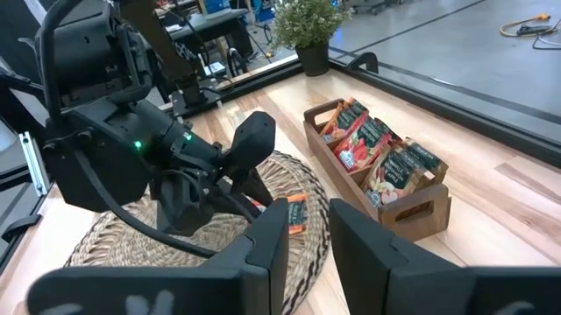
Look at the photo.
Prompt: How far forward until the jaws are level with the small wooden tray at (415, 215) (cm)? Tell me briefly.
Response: To be level with the small wooden tray at (415, 215), the gripper must still advance 14.6cm.

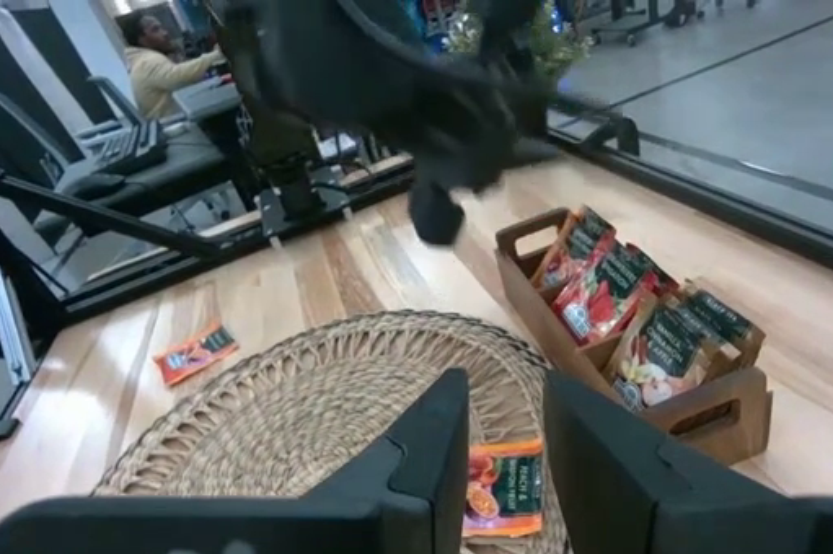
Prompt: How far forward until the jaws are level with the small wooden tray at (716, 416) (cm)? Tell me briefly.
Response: To be level with the small wooden tray at (716, 416), the gripper must still advance 14.5cm.

